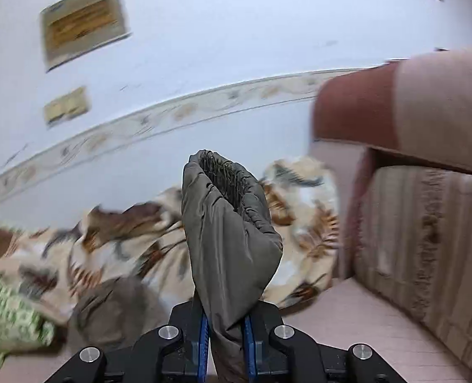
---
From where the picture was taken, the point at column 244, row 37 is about 77.6 cm away.
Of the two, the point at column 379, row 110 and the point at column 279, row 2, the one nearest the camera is the point at column 379, row 110.
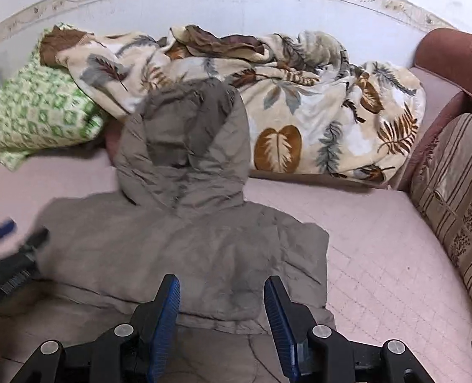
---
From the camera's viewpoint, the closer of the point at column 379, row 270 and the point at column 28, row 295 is the point at column 28, row 295.
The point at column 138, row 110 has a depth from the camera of 46.9 cm.
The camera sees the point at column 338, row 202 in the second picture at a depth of 56.8 cm.
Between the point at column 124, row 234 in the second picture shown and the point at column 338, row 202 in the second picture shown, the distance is 46.2 cm.
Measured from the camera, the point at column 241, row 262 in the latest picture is 30.9 cm away.
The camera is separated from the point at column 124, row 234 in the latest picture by 33.7 cm.
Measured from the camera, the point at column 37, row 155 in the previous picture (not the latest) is 70.3 cm away.
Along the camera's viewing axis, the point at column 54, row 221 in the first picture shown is 75.3 cm out.
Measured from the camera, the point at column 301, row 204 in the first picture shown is 63.8 cm away.
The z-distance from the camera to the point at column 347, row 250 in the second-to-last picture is 63.9 cm.
